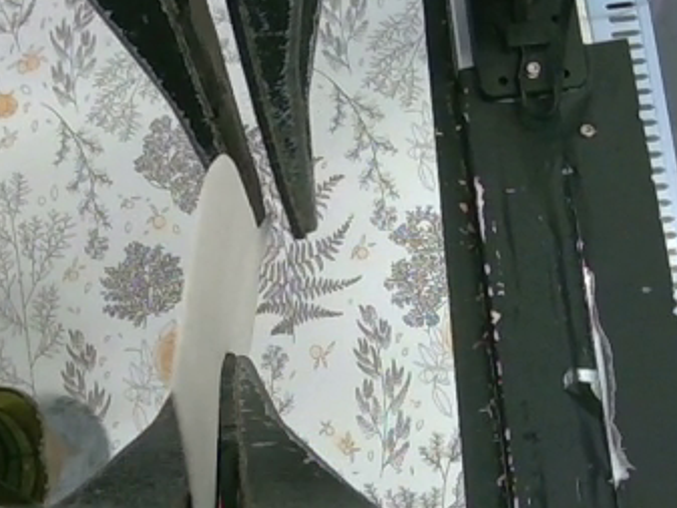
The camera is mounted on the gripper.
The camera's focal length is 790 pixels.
The spot at column 497, row 434 appears at a camera distance of 52 cm.
The picture puts the spot at column 119, row 480 at a depth of 9 cm.
In this image, the depth of the spot at column 583, row 316 is roughly 52 cm.
The range from the camera to the spot at column 641, row 127 is 55 cm.
